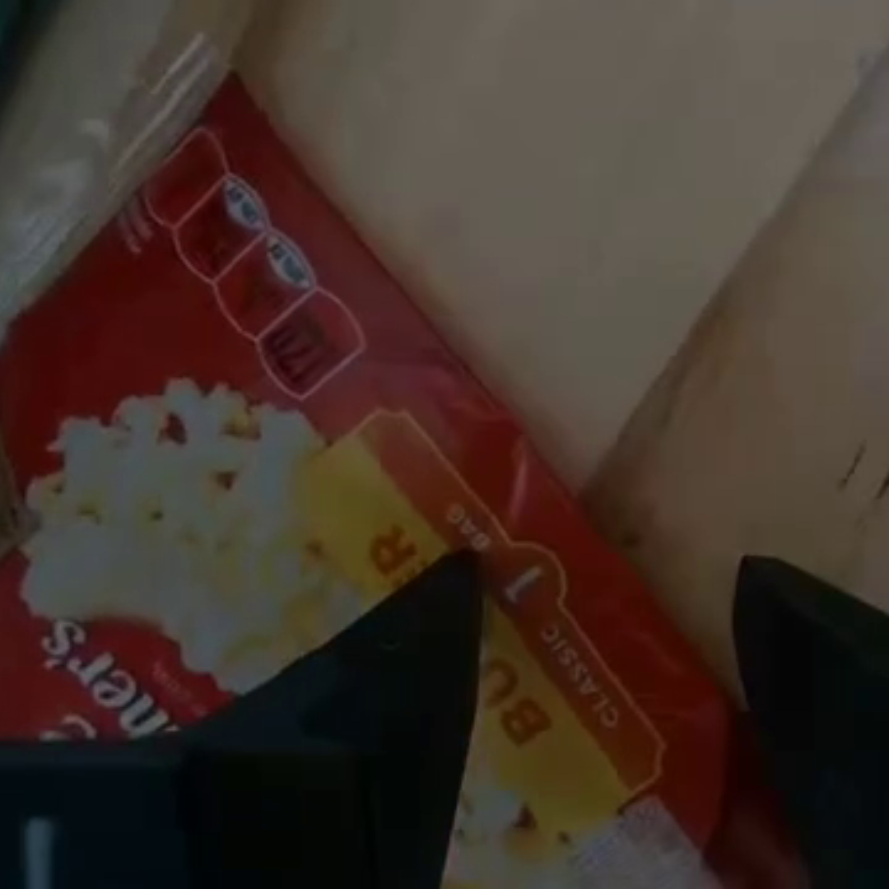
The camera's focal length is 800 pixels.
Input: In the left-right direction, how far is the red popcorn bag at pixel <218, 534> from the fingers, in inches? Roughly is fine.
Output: The TCP must translate sideways to align with the red popcorn bag at pixel <218, 534>, by 2 inches left.
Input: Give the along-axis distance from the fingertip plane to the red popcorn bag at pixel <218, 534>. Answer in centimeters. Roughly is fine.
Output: Moving straight along its axis, the tool tip reaches the level of the red popcorn bag at pixel <218, 534> after 1 centimeter.
